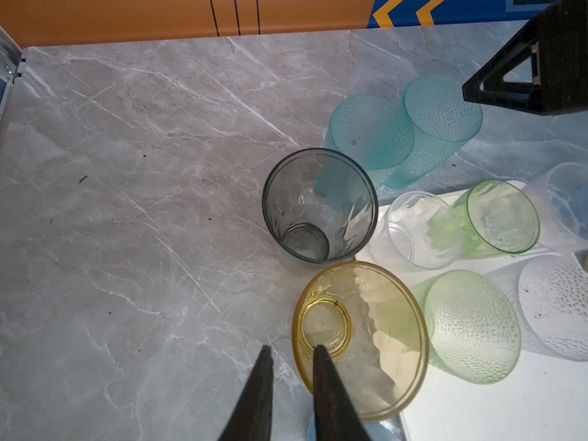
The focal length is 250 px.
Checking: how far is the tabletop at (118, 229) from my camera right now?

approximately 30.8 cm

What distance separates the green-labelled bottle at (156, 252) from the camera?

no green-labelled bottle in view

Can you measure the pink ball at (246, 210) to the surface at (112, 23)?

not visible

